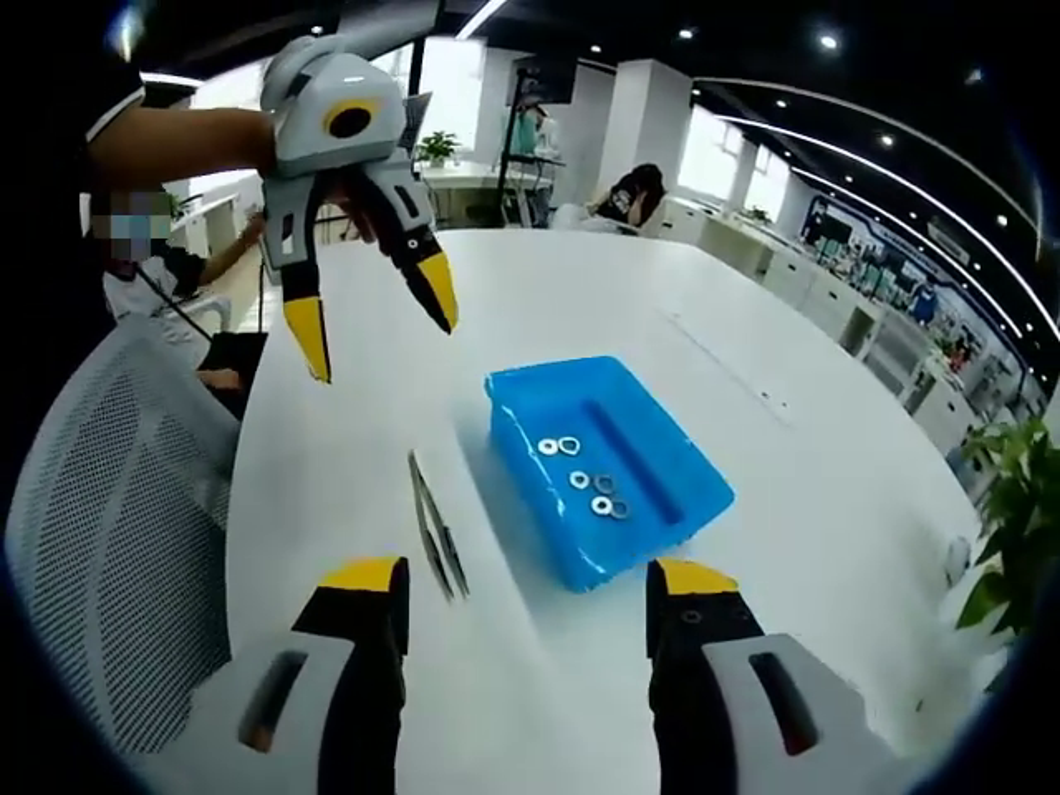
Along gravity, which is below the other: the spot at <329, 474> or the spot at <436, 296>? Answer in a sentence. Of the spot at <329, 474> and the spot at <436, 296>, the spot at <329, 474> is lower.
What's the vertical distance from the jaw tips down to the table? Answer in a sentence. To bring its tips level with the table, the hand must descend 8.7 centimetres.
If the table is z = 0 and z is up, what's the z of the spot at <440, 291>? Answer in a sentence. The spot at <440, 291> is 12.6 centimetres above the table.
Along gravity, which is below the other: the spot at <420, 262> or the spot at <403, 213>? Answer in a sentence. The one that's lower is the spot at <420, 262>.
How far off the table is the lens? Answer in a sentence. The camera is 21.5 centimetres above the table.
